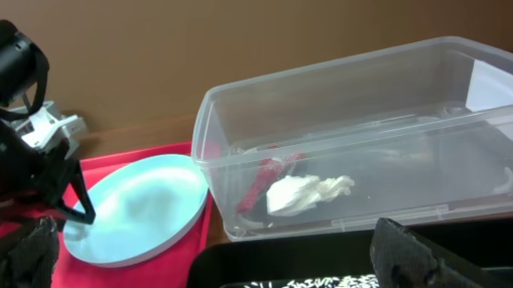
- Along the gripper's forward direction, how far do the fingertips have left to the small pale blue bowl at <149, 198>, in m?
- 0.268 m
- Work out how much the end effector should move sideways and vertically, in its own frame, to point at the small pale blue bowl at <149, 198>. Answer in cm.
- Left 8.6 cm, then down 20.7 cm
